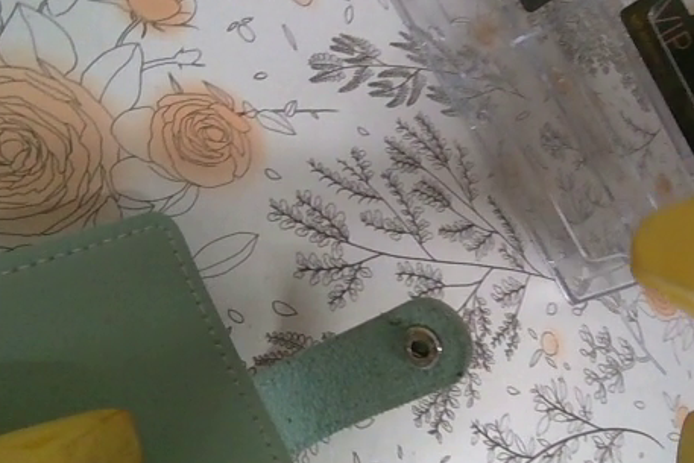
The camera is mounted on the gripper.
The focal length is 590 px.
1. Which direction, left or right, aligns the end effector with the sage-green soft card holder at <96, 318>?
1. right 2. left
2.
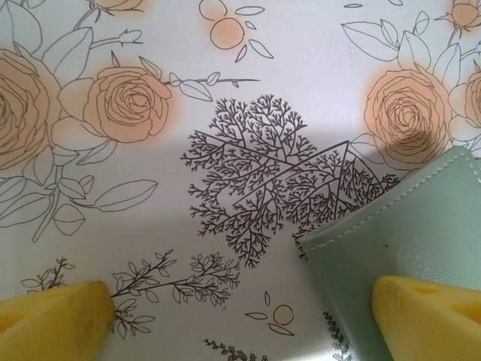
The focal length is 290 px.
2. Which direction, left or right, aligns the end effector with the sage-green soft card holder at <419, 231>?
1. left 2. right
2.
